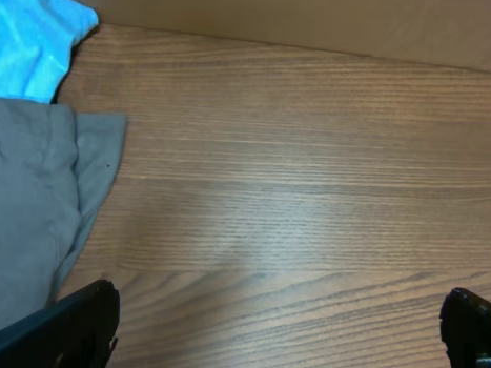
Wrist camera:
- Euclidean distance, fingertips → the light-blue garment near (x=8, y=37)? Tell me briefly.
- Measured from the fingertips, the light-blue garment near (x=8, y=37) is 36.5 cm away.
